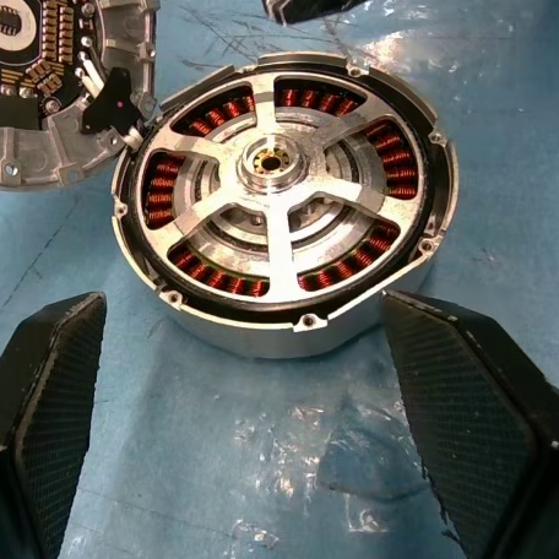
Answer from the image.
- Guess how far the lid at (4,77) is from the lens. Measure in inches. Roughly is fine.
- 5 inches, roughly.
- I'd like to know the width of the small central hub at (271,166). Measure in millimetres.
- About 18 millimetres, judging by the image.
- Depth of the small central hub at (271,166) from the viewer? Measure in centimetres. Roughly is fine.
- I'd say 14 centimetres.
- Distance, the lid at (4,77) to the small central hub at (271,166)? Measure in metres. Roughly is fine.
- Looks like 0.08 metres.
